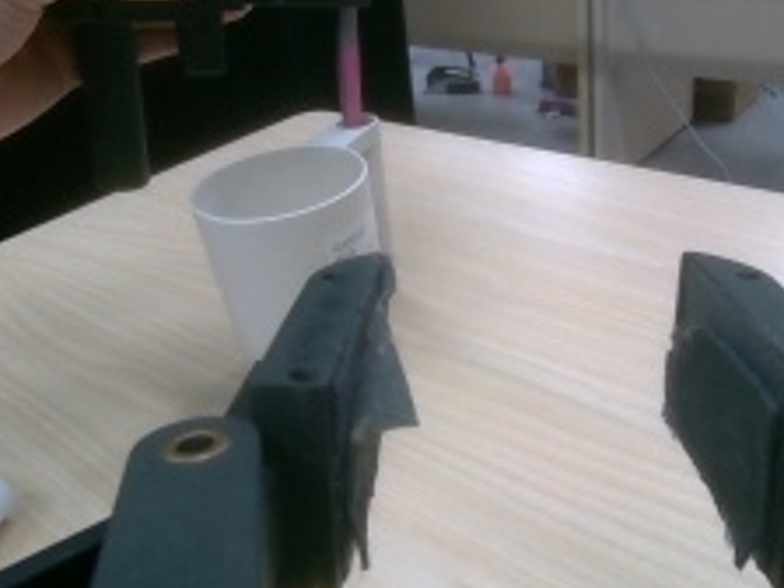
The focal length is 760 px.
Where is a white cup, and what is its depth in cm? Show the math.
Location: (323, 222)
Endpoints: (216, 270), (372, 218)
Size in the image = √((372 − 216)² + (270 − 218)²) = 164 px
Actual size ≈ 6.7 cm
Depth = focal length × actual size / size in the image = 760 × 6.7 / 164 = 31.0 cm
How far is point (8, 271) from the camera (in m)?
0.486
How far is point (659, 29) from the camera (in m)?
1.664
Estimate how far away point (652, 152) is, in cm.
201.8
